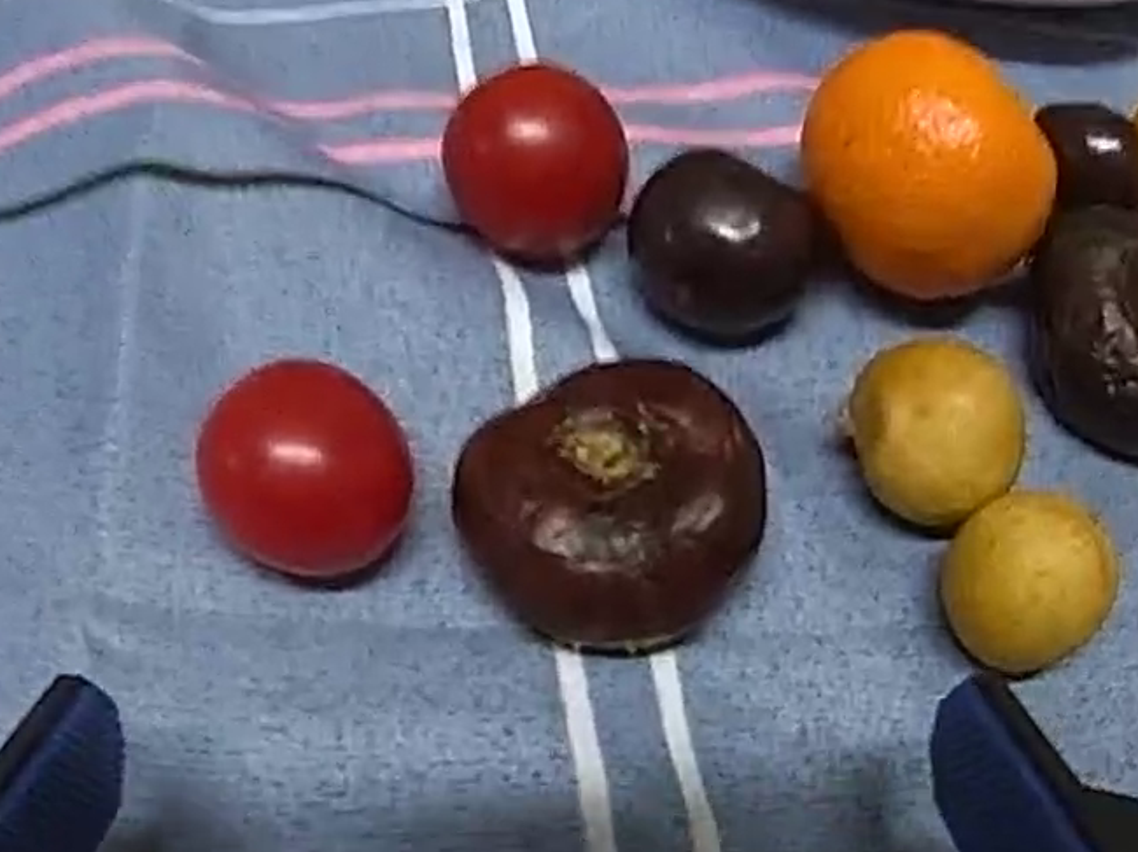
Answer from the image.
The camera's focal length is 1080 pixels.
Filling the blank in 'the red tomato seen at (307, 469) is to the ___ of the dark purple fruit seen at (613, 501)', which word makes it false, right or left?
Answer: right
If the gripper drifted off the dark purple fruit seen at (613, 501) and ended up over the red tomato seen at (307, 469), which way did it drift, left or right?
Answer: left
